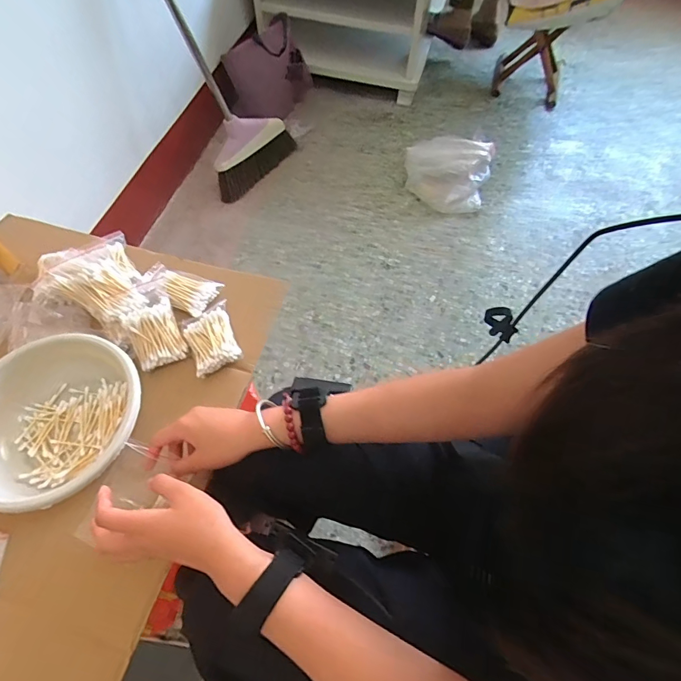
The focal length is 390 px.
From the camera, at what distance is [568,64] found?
176.8 centimetres

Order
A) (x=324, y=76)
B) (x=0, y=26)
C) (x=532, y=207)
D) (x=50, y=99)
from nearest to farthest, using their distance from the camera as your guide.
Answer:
(x=0, y=26) → (x=50, y=99) → (x=532, y=207) → (x=324, y=76)

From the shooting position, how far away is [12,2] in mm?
877

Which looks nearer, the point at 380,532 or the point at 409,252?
the point at 380,532

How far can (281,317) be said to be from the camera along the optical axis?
3.553 feet

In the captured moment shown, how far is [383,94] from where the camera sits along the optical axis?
1566mm

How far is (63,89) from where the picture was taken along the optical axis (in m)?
1.02

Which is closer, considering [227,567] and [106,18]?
[227,567]

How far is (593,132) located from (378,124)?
2.891 feet

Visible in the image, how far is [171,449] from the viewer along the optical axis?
1.402 feet

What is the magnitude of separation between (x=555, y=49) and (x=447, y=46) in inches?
17.73

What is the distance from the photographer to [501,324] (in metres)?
0.44

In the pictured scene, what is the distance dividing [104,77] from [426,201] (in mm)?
985

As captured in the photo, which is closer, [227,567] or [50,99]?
[227,567]

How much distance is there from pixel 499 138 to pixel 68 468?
166.8 centimetres

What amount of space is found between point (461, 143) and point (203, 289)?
1.10 metres

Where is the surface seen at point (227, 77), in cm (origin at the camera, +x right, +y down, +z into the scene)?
(-40.0, -93.5, 137.6)

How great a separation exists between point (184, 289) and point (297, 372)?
49.7cm

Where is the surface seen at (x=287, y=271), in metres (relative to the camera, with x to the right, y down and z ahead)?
(-0.162, -0.208, 1.170)

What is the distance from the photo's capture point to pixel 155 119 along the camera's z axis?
1.14 m

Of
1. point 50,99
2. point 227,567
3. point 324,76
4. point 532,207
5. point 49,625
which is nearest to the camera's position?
point 227,567

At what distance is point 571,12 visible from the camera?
1.31 m

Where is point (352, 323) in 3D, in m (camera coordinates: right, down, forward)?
(0.035, -0.048, 1.080)
